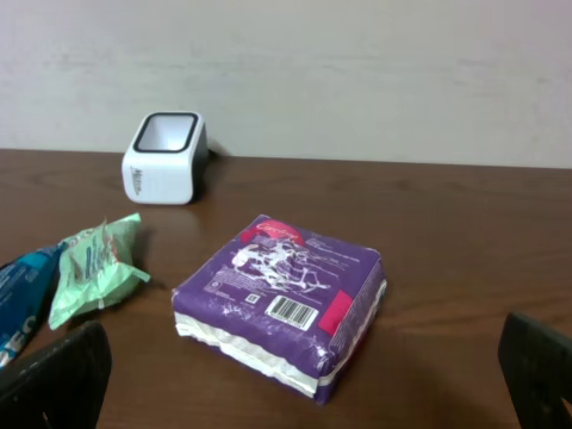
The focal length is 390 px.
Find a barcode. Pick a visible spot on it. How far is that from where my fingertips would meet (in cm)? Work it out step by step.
Where the fingertips would meet: pixel (297, 354), depth ≈ 9.5 cm
Barcode: pixel (286, 310), depth ≈ 25.4 cm
Ahead = object depth − fingertip depth = 25.4 − 9.5 = 15.9 cm
Right of the fingertips ≈ -0.7 cm
Down from the fingertips ≈ 2.9 cm
Distance = √(ahead² + right² + down²) = √(15.9² + (-0.7)² + 2.9²) = 16.2 cm
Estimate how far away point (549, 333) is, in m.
0.079
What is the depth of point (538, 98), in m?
0.530
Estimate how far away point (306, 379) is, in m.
0.248
